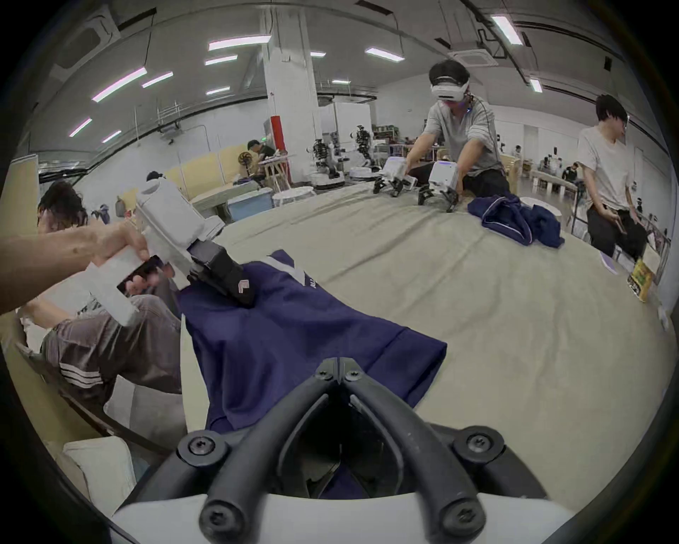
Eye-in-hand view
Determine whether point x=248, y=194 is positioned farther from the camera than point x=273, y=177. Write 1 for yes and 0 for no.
0
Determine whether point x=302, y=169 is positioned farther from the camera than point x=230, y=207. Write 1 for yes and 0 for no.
1
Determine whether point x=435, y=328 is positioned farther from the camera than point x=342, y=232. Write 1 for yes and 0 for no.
0
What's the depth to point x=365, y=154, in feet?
From the viewpoint of this photo, point x=365, y=154 is 11.7 feet away.
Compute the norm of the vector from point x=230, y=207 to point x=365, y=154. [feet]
The segment joining point x=230, y=207 and point x=365, y=154 has a length of 9.1 feet.
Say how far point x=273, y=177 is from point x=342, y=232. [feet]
The 3D distance between point x=273, y=177 and point x=342, y=232 comes to 10.2 feet.
